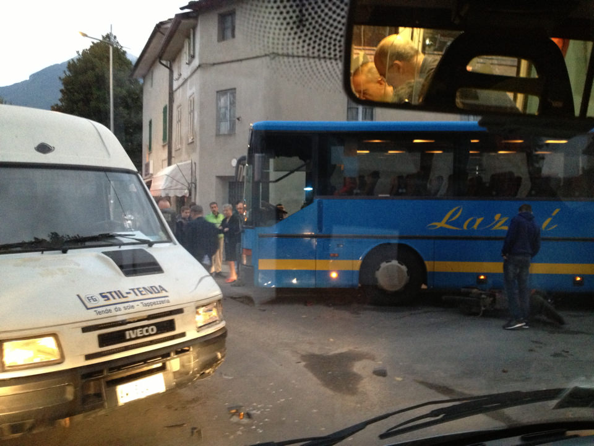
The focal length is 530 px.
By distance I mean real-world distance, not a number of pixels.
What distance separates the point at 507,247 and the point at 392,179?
2395 mm

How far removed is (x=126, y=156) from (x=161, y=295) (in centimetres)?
208

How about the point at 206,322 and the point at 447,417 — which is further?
the point at 206,322

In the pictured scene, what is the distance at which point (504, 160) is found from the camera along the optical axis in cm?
942

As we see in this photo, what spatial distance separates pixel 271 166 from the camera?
9.59 m

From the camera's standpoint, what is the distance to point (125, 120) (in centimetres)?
2903

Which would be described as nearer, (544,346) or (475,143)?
(544,346)

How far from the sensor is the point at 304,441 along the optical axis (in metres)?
2.38

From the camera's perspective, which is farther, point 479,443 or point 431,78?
point 431,78

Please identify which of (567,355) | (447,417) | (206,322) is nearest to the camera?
(447,417)

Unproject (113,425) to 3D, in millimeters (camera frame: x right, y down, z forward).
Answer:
(-1481, 1630, 4250)

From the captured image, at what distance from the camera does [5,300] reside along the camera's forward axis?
133 inches

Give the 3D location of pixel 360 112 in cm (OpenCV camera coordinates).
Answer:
(184, -321, 1530)

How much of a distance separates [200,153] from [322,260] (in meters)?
9.77

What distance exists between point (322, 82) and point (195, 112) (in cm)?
694

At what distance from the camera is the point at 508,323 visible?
7.99 m

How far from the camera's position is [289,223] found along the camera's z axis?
9.52 meters

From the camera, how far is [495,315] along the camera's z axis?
893 centimetres

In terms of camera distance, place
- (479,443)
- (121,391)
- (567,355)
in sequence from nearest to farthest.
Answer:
(479,443)
(121,391)
(567,355)

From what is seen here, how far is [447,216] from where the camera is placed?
9.40 m

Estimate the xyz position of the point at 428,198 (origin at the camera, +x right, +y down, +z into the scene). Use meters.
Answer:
(2.36, -0.44, 9.45)

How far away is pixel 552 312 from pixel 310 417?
5.53 m

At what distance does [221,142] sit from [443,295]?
10079 millimetres
